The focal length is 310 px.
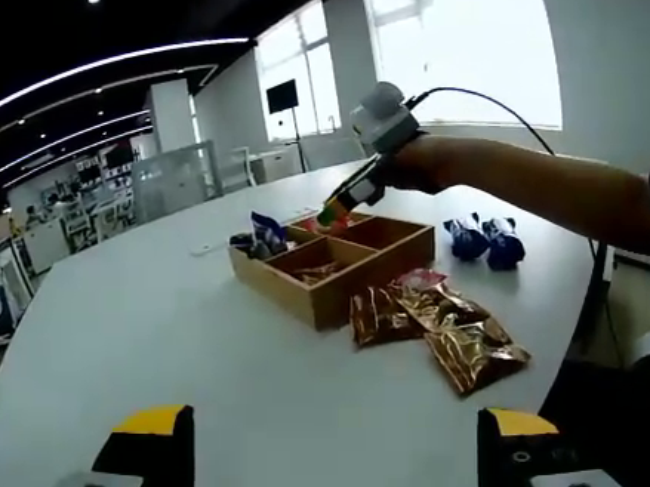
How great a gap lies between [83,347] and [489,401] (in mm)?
466

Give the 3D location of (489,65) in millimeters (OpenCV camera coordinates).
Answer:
(1281, -1440, 1918)

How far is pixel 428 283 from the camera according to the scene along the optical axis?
31.0cm

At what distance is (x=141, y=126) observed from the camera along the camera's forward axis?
534.2 centimetres

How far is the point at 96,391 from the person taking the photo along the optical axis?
231 mm

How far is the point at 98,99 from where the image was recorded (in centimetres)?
416.4

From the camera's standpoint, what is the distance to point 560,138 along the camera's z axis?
1.673m

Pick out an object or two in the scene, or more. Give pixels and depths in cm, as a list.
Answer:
- wooden divided tray (317,298): 28.7 cm

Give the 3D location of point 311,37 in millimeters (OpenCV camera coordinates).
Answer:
(-177, -2573, 3254)

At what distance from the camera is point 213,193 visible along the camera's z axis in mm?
1389

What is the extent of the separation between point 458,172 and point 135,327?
0.449 m

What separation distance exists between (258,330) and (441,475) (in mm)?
227

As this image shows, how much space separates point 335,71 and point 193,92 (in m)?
4.094

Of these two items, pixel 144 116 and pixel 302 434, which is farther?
pixel 144 116

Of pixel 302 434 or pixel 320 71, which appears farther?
pixel 320 71

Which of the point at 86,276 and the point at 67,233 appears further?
the point at 67,233

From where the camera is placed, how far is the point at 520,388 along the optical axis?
0.587ft

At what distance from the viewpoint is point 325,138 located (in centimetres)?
354.3
